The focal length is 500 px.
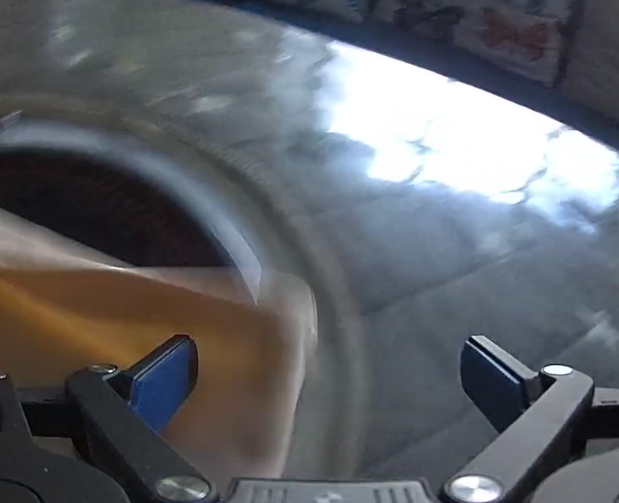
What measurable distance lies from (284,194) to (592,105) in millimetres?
1480

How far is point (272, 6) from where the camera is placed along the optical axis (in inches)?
51.09

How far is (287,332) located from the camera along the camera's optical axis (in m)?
0.168

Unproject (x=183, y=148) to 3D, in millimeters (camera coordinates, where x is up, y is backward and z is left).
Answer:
(53, -249, 66)

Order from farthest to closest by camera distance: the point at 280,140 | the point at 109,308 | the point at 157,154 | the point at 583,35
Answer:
1. the point at 583,35
2. the point at 280,140
3. the point at 157,154
4. the point at 109,308

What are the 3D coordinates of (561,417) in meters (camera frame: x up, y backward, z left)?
(-0.028, -0.073, -0.042)

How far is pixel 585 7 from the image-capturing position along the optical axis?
126.0 centimetres

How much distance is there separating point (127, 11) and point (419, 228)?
303 millimetres

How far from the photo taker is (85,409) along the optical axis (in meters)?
0.075

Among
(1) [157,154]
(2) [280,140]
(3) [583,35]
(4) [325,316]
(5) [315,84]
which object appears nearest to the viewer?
(4) [325,316]

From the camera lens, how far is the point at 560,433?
0.069 metres

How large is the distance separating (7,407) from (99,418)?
1.7 cm

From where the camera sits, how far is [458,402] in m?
0.176

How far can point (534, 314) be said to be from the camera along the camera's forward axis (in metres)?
0.214

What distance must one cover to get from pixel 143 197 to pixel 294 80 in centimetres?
15.2

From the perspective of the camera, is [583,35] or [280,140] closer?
[280,140]

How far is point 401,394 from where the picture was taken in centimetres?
17.4

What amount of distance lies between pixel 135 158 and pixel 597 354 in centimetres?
24.5

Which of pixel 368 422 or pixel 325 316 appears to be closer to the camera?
pixel 368 422

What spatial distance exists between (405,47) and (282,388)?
1331 mm

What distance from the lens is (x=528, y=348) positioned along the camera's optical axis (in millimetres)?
199

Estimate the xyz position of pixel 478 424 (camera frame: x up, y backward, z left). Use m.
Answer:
(-0.065, -0.170, -0.062)

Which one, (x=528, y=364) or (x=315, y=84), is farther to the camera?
(x=315, y=84)
